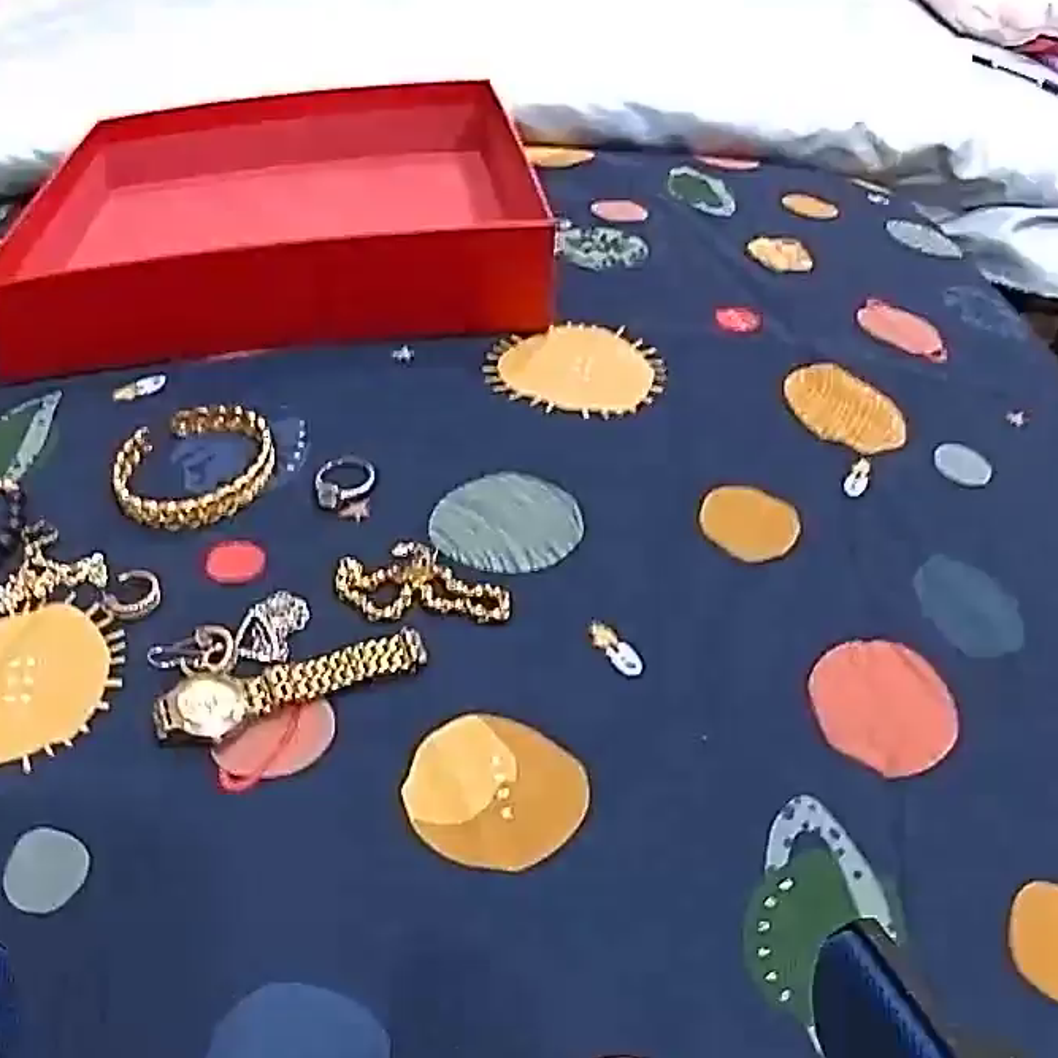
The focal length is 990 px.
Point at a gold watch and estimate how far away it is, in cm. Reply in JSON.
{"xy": [207, 708], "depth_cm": 26.3}
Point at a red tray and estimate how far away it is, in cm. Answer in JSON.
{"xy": [427, 264], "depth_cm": 36.4}
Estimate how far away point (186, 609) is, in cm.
29.7
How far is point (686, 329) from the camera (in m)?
0.393
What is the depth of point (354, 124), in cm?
52.7
